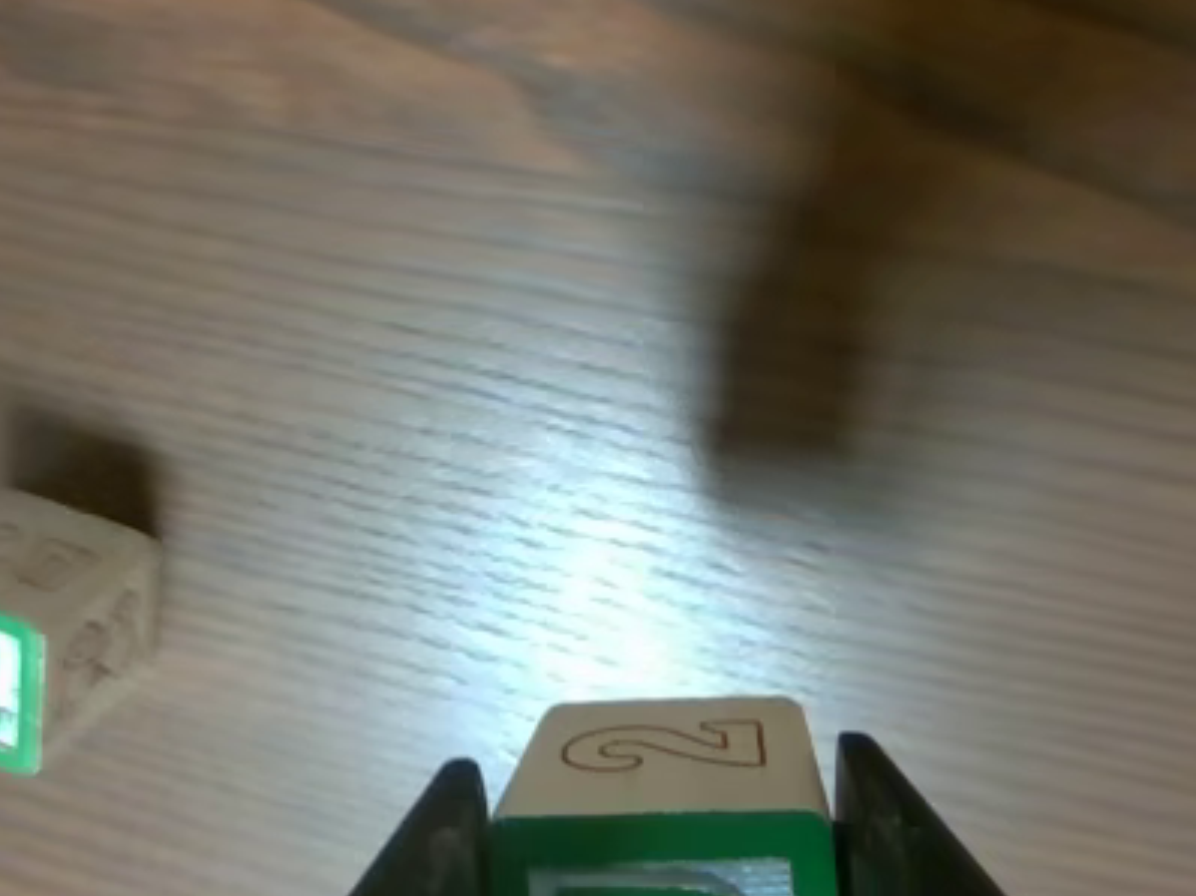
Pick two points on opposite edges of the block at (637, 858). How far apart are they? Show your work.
Actual span ≈ 2.8 cm
Edges: (491, 858), (833, 858)
Apparent span = 833 − 491 = 342 px
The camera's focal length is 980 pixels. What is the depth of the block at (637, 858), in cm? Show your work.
Distance from the camera = focal length × actual span ÷ apparent span = 980 × 2.8 ÷ 342 = 8.0 cm
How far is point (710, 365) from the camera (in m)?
0.142
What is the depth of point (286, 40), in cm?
13.4
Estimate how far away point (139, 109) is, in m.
0.141
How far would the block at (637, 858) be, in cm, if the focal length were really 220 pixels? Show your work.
Distance from the camera = focal length × actual span ÷ apparent span = 220 × 2.8 ÷ 342 = 1.8 cm
